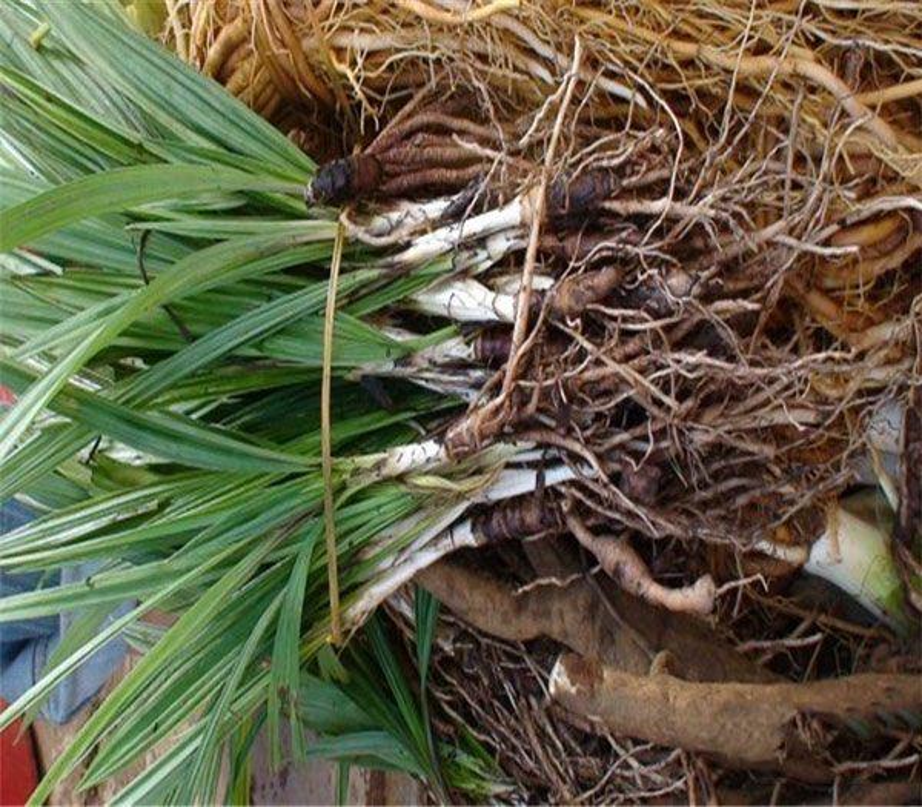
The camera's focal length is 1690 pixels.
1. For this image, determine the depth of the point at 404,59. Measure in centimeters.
The point at 404,59 is at a depth of 73.7 centimeters.
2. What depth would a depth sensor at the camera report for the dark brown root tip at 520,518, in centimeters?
Looking through the camera, the dark brown root tip at 520,518 is about 74.5 centimeters away.
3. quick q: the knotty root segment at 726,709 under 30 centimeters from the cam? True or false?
False
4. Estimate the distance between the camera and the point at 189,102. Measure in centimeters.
Looking through the camera, the point at 189,102 is about 73.3 centimeters away.
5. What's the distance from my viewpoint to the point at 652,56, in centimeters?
The estimated depth of the point at 652,56 from the camera is 69.8 centimeters.
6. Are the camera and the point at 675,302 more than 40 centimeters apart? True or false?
True
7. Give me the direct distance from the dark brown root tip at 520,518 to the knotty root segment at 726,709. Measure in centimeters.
Between the dark brown root tip at 520,518 and the knotty root segment at 726,709, the distance is 12.1 centimeters.
